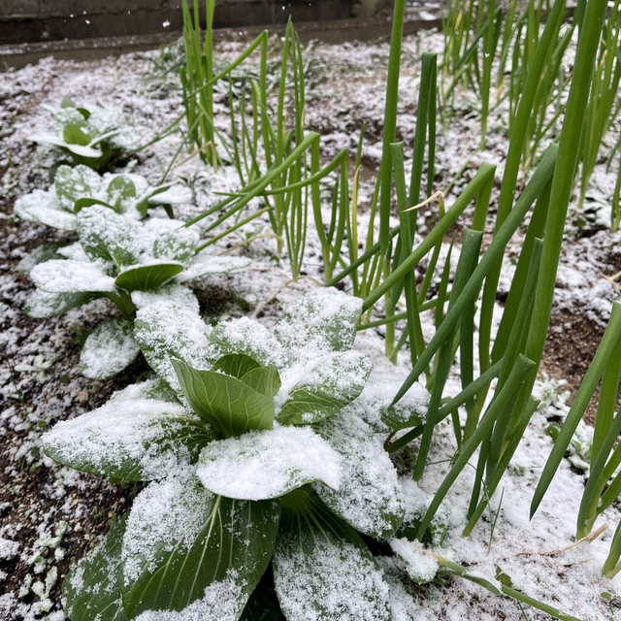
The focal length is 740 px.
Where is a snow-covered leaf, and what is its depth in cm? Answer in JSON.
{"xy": [128, 437], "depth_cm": 55.3}
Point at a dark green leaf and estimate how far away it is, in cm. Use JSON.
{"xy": [212, 564], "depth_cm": 52.9}
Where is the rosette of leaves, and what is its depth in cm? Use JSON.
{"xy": [239, 475], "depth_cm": 50.9}
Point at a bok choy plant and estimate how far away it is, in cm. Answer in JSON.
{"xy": [118, 277], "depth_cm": 71.3}
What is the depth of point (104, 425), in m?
0.558
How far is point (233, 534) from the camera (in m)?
0.543
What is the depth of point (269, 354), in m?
0.614
